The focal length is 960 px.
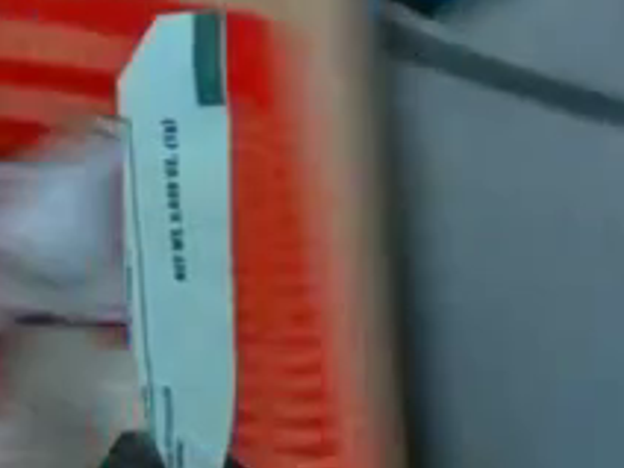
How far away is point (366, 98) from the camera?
1.170 feet

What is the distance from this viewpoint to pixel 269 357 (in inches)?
9.56

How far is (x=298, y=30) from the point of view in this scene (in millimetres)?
350

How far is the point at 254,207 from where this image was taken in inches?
10.07

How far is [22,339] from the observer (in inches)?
9.08

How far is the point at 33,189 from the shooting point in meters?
0.229

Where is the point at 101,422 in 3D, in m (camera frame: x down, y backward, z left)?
(0.048, -0.237, 0.054)

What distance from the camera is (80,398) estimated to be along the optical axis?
235 mm

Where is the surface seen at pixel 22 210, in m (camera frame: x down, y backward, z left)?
(-0.006, -0.226, 0.071)

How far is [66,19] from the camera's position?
23.9 centimetres

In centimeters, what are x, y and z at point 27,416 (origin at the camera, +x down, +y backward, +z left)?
(4.4, -22.3, 6.9)

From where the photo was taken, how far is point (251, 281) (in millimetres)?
251
